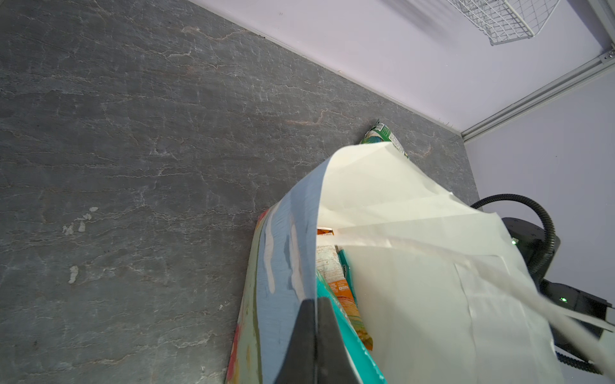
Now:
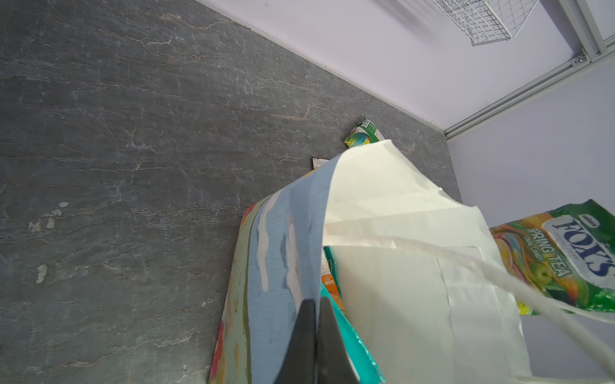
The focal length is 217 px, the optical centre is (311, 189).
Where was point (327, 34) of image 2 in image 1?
[340, 39]
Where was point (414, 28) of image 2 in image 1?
[429, 30]
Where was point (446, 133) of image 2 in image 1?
[463, 135]
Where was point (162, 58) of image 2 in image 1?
[182, 69]
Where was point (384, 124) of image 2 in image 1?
[398, 127]
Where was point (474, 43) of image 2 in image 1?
[493, 43]
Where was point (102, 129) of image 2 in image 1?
[128, 138]
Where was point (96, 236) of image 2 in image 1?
[122, 239]
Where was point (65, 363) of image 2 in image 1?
[93, 359]
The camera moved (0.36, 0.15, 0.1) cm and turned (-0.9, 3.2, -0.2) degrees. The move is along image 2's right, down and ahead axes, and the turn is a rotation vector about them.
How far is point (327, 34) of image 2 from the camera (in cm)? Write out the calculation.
Same point in image 1: (340, 39)
Lens distortion: small, but non-square pixels can throw off triangulation
Depth by eye ~ 52.1 cm
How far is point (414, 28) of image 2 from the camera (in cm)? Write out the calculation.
Same point in image 1: (429, 30)
Lens distortion: small, but non-square pixels can throw off triangulation
Depth by eye ~ 52.0 cm
